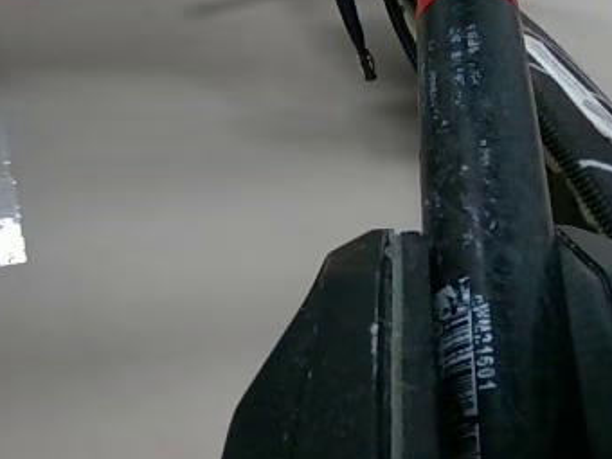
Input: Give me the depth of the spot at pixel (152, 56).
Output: 0.281 m
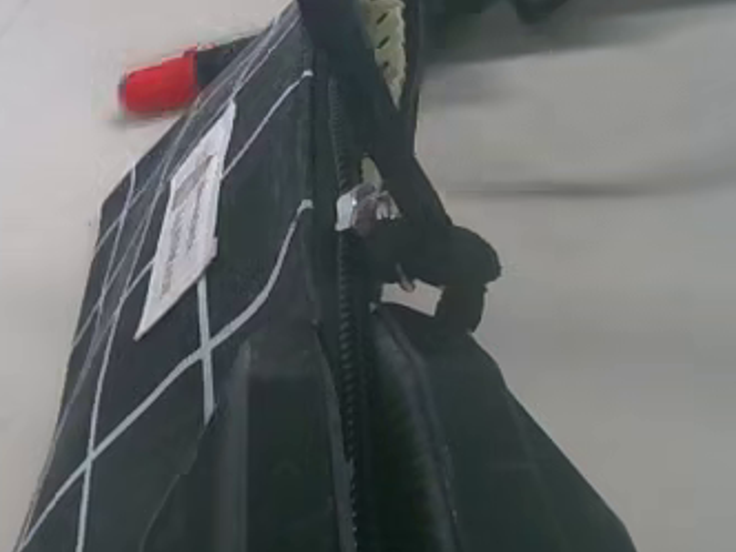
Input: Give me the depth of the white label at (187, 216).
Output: 0.159 m
